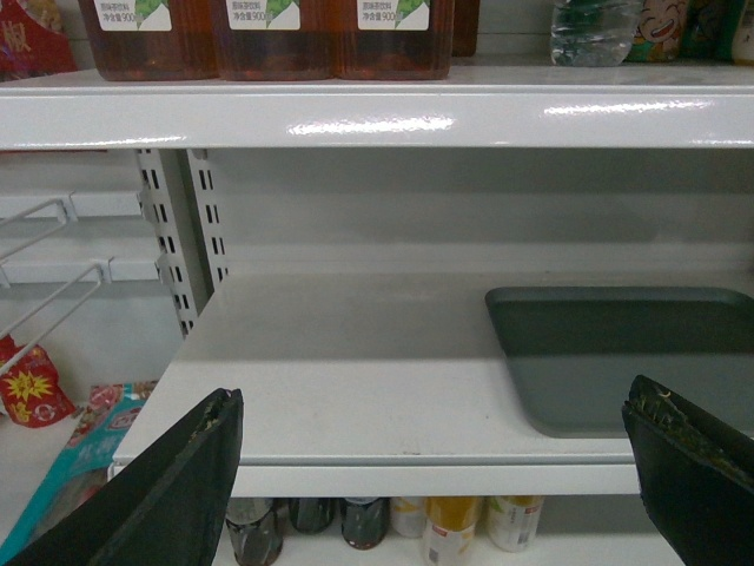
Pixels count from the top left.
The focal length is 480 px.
Does the shelf lip seen at x=537, y=105 sit on the left-hand side of the gripper in this picture?
no
How far away along the pointing direction is the shelf lip seen at x=537, y=105 from the gripper fingertips? (in centimeters) Use a full sentence.
In the pointing direction, the distance still to close between the jaws and the shelf lip seen at x=537, y=105 is 19.8cm.
